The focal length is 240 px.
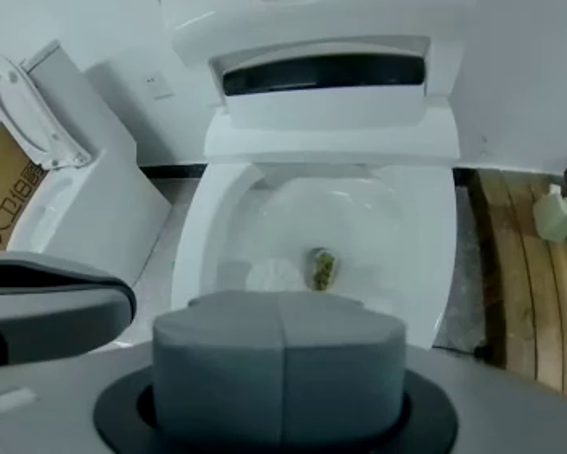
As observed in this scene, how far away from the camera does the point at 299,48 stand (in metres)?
0.280

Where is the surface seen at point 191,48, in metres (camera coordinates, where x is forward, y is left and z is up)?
(0.282, 0.131, 0.253)

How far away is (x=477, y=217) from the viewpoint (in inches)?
23.91

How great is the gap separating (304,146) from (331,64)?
122mm

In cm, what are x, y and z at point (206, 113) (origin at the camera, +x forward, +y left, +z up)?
(66.4, 23.3, 34.2)

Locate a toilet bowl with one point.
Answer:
(272, 273)

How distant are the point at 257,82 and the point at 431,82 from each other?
24.1cm

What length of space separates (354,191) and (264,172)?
6.77 inches

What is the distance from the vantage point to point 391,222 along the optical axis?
15.45 inches

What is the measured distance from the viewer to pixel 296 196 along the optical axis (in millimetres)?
484

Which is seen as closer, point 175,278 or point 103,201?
point 175,278

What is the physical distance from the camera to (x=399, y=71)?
0.860ft

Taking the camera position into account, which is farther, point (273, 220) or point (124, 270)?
point (124, 270)

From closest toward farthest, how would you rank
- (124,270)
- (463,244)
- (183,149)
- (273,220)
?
1. (273,220)
2. (463,244)
3. (124,270)
4. (183,149)

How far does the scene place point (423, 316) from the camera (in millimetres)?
243

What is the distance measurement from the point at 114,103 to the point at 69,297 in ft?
2.951

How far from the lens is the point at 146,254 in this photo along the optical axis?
0.863m

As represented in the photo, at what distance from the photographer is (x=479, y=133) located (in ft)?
1.712
